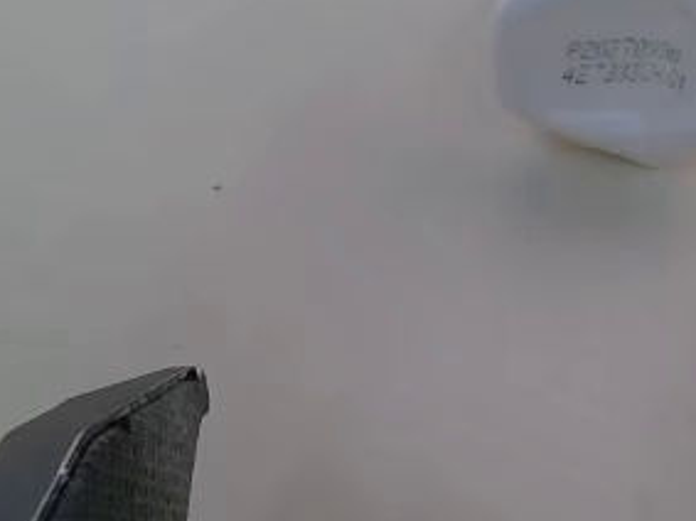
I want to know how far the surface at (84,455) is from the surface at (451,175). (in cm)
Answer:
approximately 11.2 centimetres
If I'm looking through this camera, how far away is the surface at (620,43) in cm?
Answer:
approximately 16.0 centimetres
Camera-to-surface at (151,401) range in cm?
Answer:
approximately 8.8 centimetres
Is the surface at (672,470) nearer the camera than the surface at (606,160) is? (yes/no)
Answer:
yes
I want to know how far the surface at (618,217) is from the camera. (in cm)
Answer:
approximately 16.6 centimetres
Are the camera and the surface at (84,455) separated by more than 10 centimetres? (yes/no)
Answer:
no
